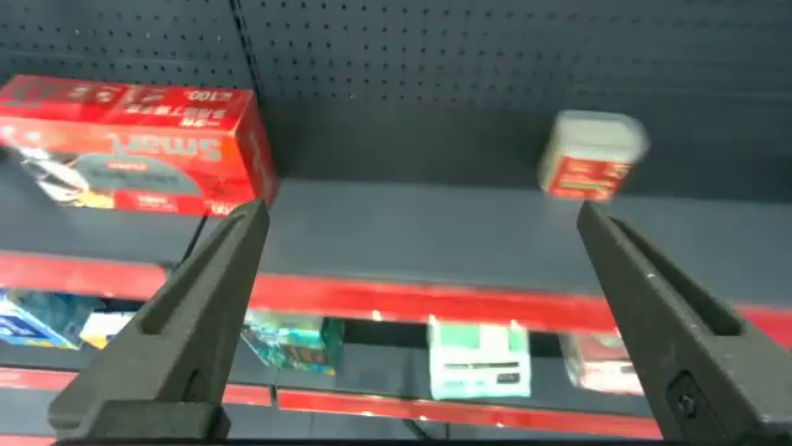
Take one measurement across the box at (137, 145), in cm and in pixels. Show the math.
True span ~ 13.7 cm
Endpoints: (133, 210), (142, 85)
Span in the image = sqrt((142 - 133)**2 + (210 - 85)**2) = 125 px
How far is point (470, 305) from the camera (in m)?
0.404
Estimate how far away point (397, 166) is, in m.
0.513
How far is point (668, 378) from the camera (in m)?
0.090
